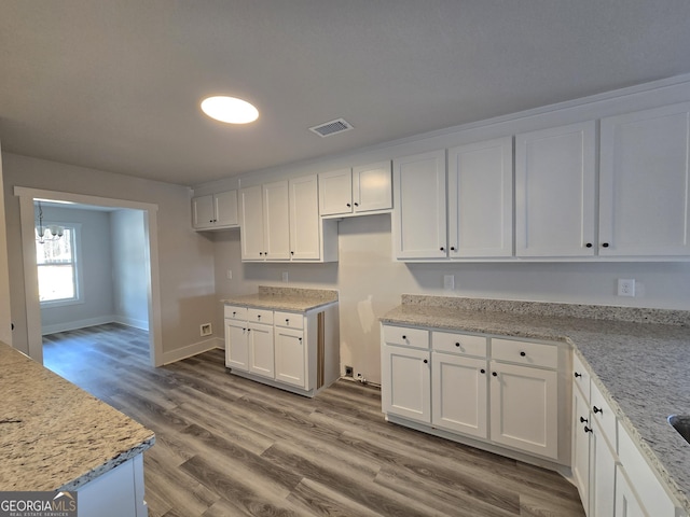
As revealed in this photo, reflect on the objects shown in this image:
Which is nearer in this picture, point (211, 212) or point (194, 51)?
point (194, 51)

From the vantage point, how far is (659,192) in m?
1.65

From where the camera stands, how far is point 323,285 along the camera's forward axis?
3.28m

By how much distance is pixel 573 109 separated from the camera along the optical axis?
6.23ft

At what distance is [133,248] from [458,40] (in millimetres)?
6765

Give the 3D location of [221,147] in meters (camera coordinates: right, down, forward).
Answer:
(-1.12, -1.01, 2.59)

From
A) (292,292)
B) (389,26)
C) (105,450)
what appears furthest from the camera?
(292,292)

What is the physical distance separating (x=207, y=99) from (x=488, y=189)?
78.9 inches

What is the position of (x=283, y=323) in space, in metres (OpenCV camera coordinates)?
(-0.64, 0.67, 2.93)

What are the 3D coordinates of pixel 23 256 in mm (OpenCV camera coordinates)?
(-2998, -15, 2656)

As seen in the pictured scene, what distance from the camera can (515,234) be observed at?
2.02 meters

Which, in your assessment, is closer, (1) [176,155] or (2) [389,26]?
(2) [389,26]

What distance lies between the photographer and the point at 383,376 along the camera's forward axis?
2342 mm

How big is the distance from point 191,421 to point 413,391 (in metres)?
1.89

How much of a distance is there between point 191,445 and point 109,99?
2.43m

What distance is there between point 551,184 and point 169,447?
3.29 m

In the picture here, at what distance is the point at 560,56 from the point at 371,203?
5.03 ft

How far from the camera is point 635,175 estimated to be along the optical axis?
170cm

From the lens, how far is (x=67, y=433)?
0.79 m

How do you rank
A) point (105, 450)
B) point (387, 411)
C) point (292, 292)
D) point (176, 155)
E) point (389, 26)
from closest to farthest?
point (105, 450) → point (389, 26) → point (387, 411) → point (176, 155) → point (292, 292)

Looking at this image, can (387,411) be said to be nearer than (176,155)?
Yes

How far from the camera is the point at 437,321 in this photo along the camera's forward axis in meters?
2.10

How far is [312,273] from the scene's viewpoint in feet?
11.0
